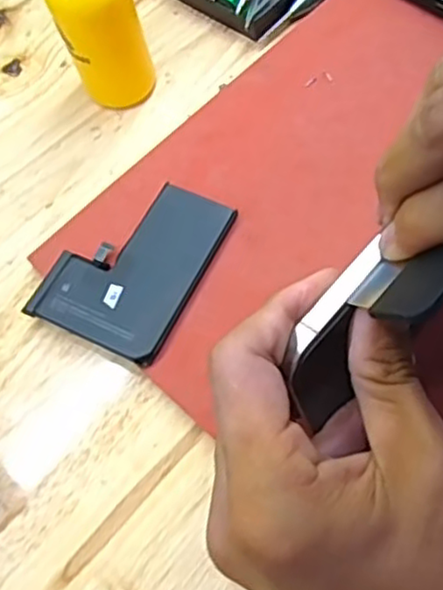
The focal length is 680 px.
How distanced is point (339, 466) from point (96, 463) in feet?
0.39

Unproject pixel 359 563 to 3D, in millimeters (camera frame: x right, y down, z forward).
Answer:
(35, 67, 174)

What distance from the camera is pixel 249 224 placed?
29.4cm

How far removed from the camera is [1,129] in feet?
1.13

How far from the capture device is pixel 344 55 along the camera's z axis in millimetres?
327

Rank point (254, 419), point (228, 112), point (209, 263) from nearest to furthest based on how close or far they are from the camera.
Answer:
point (254, 419), point (209, 263), point (228, 112)

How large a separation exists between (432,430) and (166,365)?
4.70 inches

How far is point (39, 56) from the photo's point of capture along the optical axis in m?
0.36

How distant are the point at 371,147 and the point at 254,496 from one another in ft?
0.60

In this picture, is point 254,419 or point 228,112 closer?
point 254,419

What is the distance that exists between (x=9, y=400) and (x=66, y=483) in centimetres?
4.2

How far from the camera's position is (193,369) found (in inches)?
10.78

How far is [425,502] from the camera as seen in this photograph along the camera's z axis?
0.18 m

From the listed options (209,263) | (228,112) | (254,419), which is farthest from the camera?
(228,112)

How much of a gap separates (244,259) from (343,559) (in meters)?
0.14

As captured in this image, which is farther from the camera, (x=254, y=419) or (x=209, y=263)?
(x=209, y=263)

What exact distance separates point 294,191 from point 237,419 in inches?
5.67

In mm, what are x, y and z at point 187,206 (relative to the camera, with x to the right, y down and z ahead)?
(-14, -39, 298)

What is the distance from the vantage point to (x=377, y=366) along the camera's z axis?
0.650 ft

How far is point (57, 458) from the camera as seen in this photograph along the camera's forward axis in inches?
10.85

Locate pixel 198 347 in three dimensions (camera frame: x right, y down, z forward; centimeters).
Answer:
(-0.8, 2.0, 27.7)

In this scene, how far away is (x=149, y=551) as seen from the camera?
258mm
